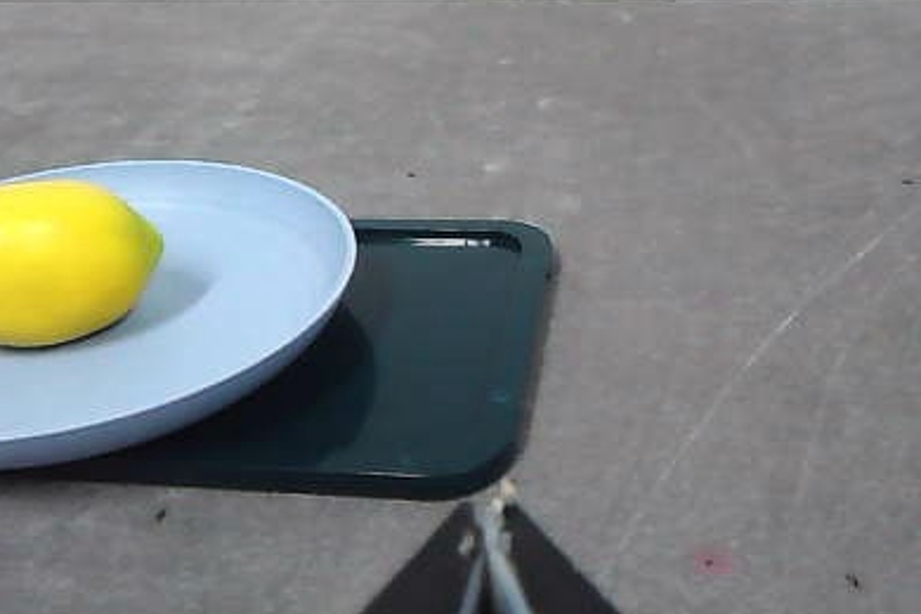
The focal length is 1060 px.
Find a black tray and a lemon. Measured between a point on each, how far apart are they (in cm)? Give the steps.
Black tray: at (407, 400), depth ≈ 34.9 cm
Lemon: at (34, 263), depth ≈ 34.6 cm
Gap in the image plane ≈ 12.8 cm
Depth gap = 34.9 - 34.6 = 0.3 cm
Distance = √(gap in the image plane² + depth gap²) = √(12.8² + 0.3²) = 12.8 cm
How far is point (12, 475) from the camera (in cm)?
33.4
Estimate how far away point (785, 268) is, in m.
0.42
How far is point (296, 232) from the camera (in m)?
0.42
